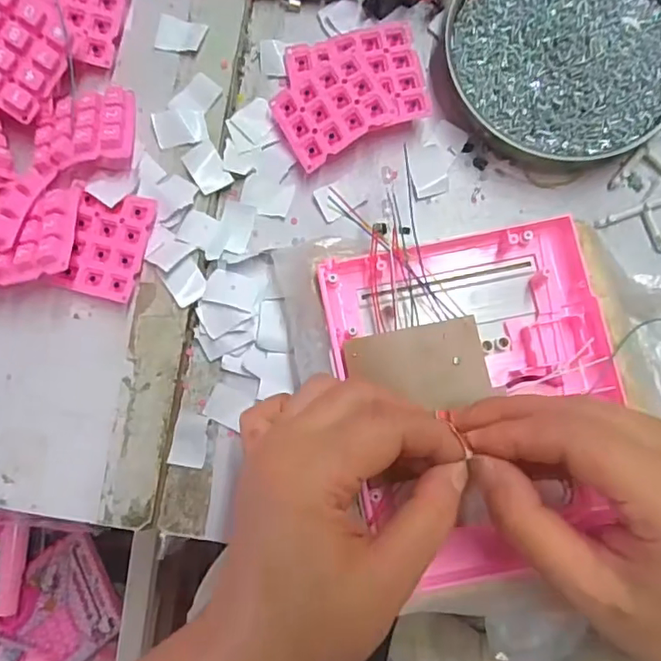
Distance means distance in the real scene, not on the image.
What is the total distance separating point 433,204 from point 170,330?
16.7 cm

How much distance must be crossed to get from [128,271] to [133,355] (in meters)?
0.047

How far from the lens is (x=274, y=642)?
191 mm

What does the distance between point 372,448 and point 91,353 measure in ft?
0.621

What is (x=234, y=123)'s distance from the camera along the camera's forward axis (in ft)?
1.080

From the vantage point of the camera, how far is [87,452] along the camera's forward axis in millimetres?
306

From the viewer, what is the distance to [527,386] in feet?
0.929

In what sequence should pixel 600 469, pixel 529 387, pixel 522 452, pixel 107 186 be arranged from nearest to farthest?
1. pixel 600 469
2. pixel 522 452
3. pixel 529 387
4. pixel 107 186

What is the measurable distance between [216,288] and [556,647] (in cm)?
24.7

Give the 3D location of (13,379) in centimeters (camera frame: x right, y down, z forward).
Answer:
(-17.6, 2.7, 31.3)

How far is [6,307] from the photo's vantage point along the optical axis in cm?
31.9

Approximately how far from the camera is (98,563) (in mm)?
643

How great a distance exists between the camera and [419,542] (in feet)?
0.680

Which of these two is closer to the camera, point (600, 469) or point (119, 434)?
point (600, 469)

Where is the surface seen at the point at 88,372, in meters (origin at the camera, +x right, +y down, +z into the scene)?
(-0.135, 0.024, 0.314)

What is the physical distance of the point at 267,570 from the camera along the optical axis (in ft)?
0.617

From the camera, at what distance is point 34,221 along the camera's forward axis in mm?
293

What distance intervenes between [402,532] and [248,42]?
292 mm

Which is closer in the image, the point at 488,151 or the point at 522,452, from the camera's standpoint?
the point at 522,452

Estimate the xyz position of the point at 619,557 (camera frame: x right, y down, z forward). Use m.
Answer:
(0.100, 0.078, 0.194)

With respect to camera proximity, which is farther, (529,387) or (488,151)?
(488,151)

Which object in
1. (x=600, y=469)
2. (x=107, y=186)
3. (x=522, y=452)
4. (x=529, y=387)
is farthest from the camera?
(x=107, y=186)

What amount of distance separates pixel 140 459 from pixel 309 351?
109mm
